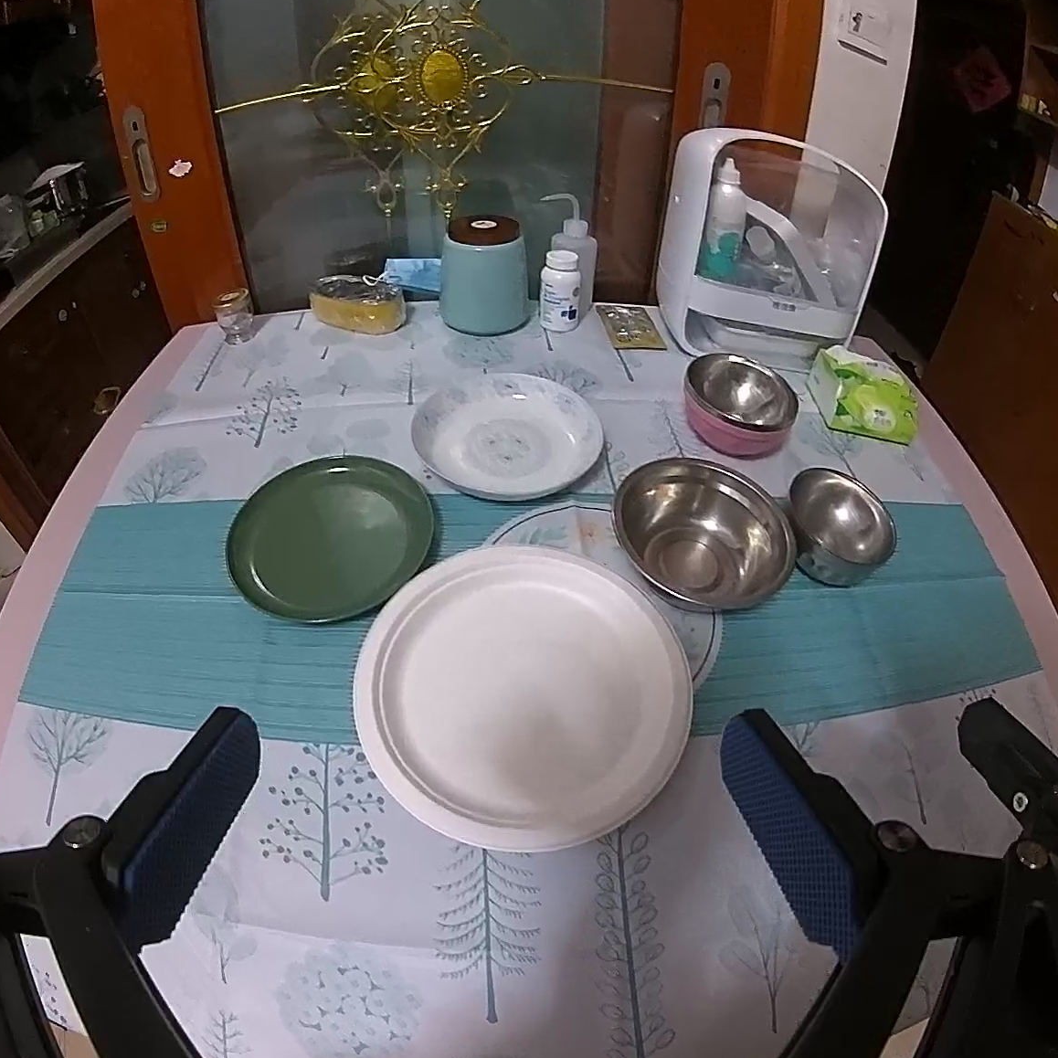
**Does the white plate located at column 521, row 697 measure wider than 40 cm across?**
No.

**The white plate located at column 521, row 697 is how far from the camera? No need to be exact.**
~15 in.

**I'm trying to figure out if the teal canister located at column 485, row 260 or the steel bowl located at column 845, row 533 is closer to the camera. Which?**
The steel bowl.

